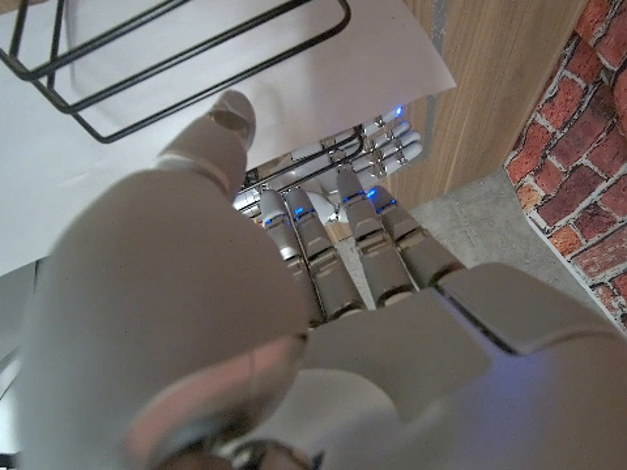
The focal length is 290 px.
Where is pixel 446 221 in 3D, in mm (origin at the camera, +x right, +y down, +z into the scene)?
(360, -34, 761)

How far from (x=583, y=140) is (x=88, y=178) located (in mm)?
777

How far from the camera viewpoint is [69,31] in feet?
0.665

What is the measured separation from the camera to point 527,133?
0.667 metres

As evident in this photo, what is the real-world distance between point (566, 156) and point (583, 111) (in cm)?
9.1

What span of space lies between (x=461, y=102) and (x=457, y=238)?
1.107 feet

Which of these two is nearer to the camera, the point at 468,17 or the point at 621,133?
the point at 468,17

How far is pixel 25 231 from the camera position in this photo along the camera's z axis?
0.542ft

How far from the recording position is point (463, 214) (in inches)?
29.86

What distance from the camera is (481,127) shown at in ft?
1.954

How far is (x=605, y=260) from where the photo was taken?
57.7cm

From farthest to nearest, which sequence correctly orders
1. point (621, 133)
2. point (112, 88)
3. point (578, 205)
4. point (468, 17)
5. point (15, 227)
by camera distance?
point (578, 205) → point (621, 133) → point (468, 17) → point (15, 227) → point (112, 88)

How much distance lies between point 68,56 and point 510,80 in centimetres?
62.7

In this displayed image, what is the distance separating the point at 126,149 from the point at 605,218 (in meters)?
0.802

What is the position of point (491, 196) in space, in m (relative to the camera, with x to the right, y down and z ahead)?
(0.488, -0.096, 0.762)

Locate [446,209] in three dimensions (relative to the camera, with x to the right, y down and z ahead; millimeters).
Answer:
(365, -64, 771)

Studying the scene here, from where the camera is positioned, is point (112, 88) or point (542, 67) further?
point (542, 67)

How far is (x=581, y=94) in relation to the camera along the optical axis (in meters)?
0.520

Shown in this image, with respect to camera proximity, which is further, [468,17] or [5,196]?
[468,17]

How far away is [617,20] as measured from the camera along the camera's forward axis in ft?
1.267

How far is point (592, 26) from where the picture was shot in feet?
1.391

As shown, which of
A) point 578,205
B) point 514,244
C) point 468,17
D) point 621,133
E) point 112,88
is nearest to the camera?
point 112,88

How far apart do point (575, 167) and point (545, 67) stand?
211 mm
